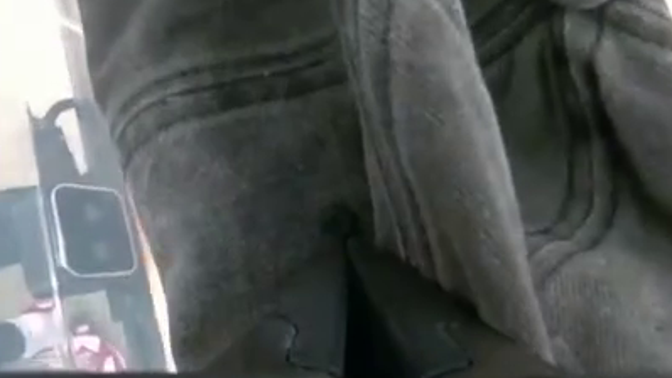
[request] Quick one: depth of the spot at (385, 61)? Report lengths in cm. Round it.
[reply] approximately 10cm
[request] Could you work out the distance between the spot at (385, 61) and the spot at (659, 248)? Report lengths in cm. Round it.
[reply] approximately 7cm
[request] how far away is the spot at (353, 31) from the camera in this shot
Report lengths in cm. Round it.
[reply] approximately 10cm
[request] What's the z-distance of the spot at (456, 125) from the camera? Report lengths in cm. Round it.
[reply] approximately 9cm
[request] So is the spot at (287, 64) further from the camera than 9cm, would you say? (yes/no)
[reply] yes
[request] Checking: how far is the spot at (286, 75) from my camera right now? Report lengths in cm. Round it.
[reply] approximately 12cm
